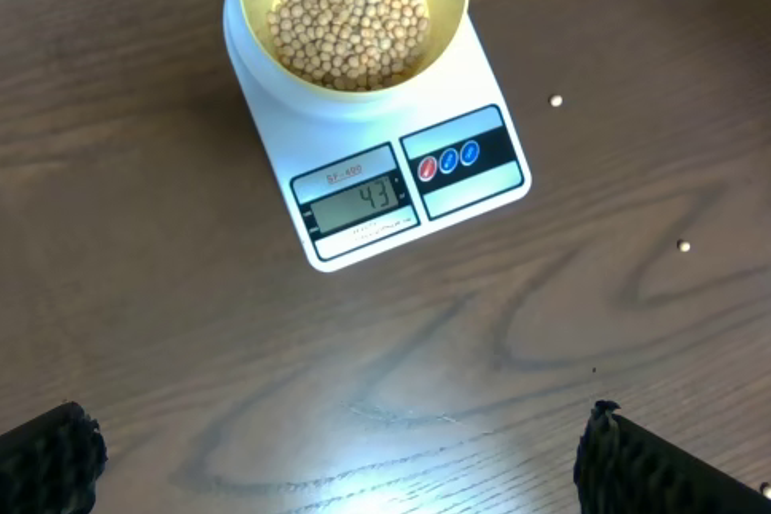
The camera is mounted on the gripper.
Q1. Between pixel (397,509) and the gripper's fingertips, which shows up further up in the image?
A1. the gripper's fingertips

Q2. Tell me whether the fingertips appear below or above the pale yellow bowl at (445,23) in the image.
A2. below

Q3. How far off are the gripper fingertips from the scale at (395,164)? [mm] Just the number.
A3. 246

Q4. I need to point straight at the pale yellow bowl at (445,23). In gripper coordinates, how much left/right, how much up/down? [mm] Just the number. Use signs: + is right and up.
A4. [56, 65]

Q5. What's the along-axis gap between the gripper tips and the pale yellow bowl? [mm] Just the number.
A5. 245

